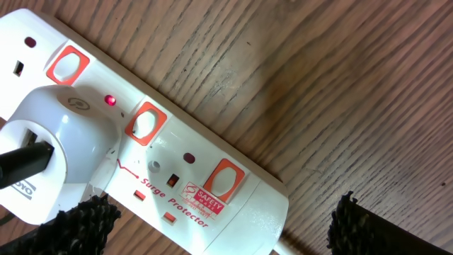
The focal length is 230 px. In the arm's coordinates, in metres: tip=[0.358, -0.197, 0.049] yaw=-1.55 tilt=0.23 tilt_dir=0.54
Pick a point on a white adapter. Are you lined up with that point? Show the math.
White adapter: at (55, 117)
Going straight down, the gripper lands at: (231, 174)
Gap right in the image ≈ -0.072 m
Gap up in the image ≈ 0.038 m
Image right, in the arm's axes = (cos(yaw), sin(yaw)) = (cos(-1.55), sin(-1.55)) = (0.021, -1.000)
Image up, in the arm's axes = (-sin(yaw), cos(yaw)) = (1.000, 0.021)
Move = gap right × image right + gap up × image up = -0.072 × (0.021, -1.000) + 0.038 × (1.000, 0.021) = (0.036, 0.073) m
New position = tip + move = (0.358, -0.197) + (0.036, 0.073) = (0.394, -0.124) m
Distance to move = √(0.036² + 0.073²) = 0.081 m
Lined up (within 0.02 m)? 0.081 ≥ 0.02, so no
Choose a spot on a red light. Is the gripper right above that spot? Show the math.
Red light: at (110, 100)
Going straight down, the gripper lands at: (231, 174)
Gap right in the image ≈ -0.068 m
Gap up in the image ≈ 0.041 m
Image right, in the arm's axes = (cos(yaw), sin(yaw)) = (cos(-1.55), sin(-1.55)) = (0.021, -1.000)
Image up, in the arm's axes = (-sin(yaw), cos(yaw)) = (1.000, 0.021)
Move = gap right × image right + gap up × image up = -0.068 × (0.021, -1.000) + 0.041 × (1.000, 0.021) = (0.040, 0.069) m
New position = tip + move = (0.358, -0.197) + (0.040, 0.069) = (0.398, -0.128) m
Distance to move = √(0.040² + 0.069²) = 0.080 m
Lined up (within 0.02 m)? 0.080 ≥ 0.02, so no
